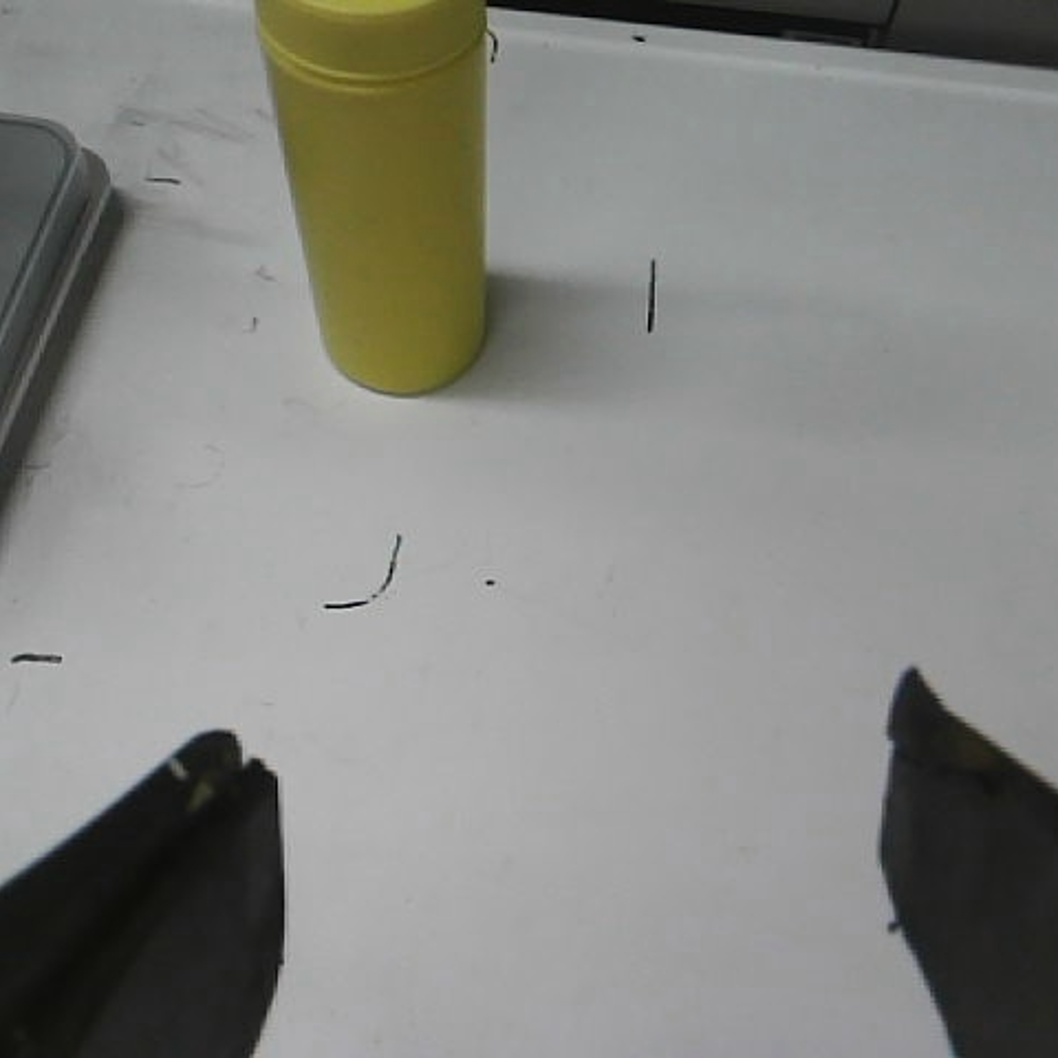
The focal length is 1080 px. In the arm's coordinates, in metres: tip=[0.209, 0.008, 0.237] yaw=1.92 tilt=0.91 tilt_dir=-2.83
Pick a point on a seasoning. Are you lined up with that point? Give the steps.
Seasoning: at (380, 190)
Going straight down, the gripper lands at: (549, 1036)
Offset right in the picture ~ -0.048 m
Offset up in the picture ~ 0.209 m
Picture right, in the arm's axes = (cos(yaw), sin(yaw)) = (cos(1.92), sin(1.92)) = (-0.342, 0.940)
Picture up, in the arm's axes = (-sin(yaw), cos(yaw)) = (-0.940, -0.342)
Move = offset right * picture right + offset up * picture up = -0.048 * (-0.342, 0.940) + 0.209 * (-0.940, -0.342) = (-0.180, -0.117) m
Target = tip + move = (0.209, 0.008) + (-0.180, -0.117) = (0.029, -0.109) m
Distance to move = sqrt((-0.180)**2 + (-0.117)**2) = 0.215 m
Lined up (within 0.02 m)? 0.215 >= 0.02, so no
